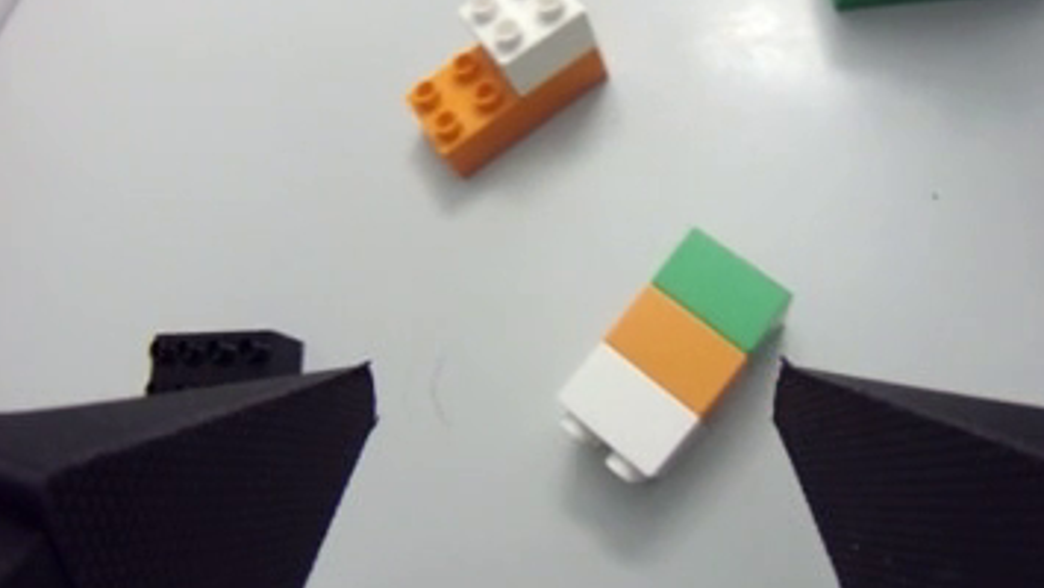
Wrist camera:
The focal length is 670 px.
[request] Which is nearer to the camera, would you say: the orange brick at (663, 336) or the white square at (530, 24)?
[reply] The orange brick.
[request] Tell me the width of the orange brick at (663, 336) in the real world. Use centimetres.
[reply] Around 1.8 centimetres.
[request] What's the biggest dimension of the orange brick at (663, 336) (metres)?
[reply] Around 0.031 metres.
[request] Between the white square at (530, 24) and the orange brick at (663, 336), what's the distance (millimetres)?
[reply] Around 102 millimetres.
